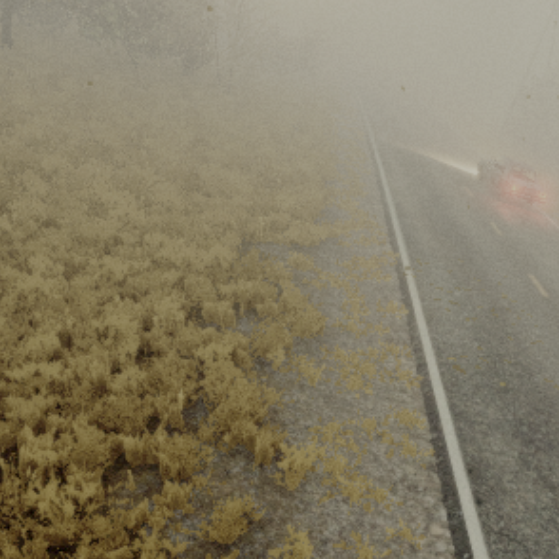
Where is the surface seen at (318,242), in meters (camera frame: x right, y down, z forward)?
(1.02, -0.81, 14.71)

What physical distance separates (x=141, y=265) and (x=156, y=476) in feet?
15.3

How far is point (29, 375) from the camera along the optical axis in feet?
24.5

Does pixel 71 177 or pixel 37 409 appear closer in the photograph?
pixel 37 409

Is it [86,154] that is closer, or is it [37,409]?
[37,409]

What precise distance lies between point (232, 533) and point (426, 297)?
812 centimetres

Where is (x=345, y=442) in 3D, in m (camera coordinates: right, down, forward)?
(0.87, 2.13, 7.71)

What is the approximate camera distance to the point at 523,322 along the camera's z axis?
12.4m

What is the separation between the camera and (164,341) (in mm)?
9170

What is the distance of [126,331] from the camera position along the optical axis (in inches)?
345

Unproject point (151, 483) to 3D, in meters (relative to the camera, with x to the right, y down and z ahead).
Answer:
(-1.32, 2.20, 6.62)

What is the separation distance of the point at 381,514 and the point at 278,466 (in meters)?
1.35

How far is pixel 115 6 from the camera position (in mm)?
25917

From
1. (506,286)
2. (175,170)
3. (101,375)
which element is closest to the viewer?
(101,375)

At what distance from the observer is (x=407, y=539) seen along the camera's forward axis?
6.26 m

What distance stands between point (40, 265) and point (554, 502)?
8130mm

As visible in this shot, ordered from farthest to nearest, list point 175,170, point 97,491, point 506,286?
point 175,170
point 506,286
point 97,491

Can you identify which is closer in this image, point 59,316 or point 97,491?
point 97,491
